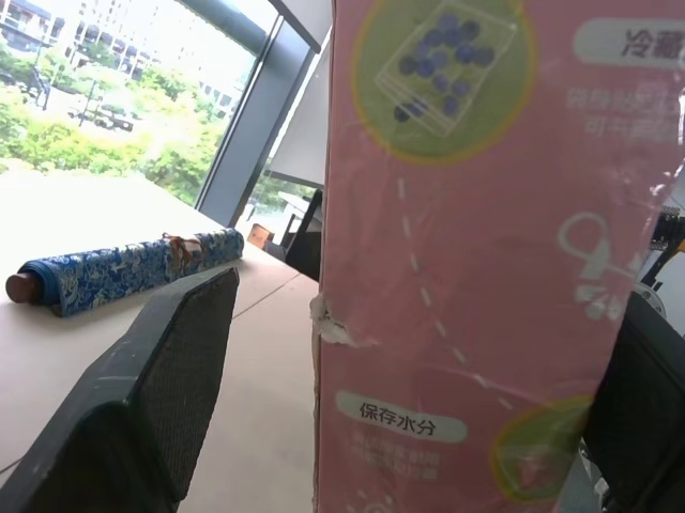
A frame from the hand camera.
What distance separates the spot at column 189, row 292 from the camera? 7.5 centimeters.
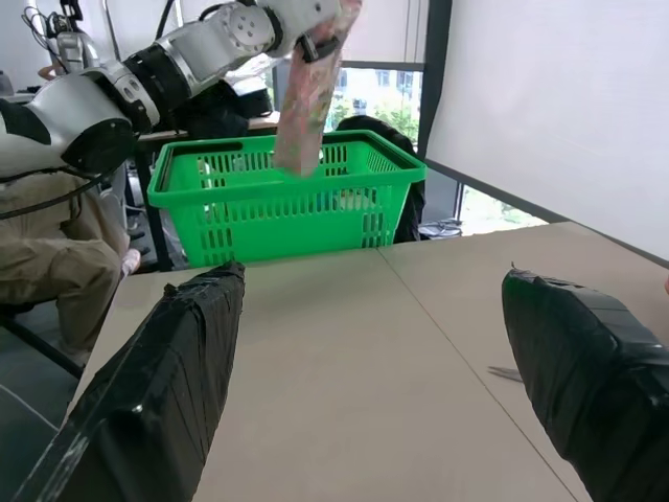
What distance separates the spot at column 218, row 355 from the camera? 8.1 centimeters.
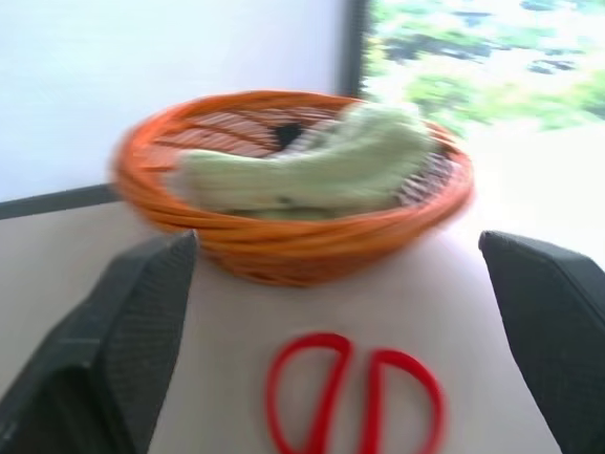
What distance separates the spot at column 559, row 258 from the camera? 7.5 centimeters.
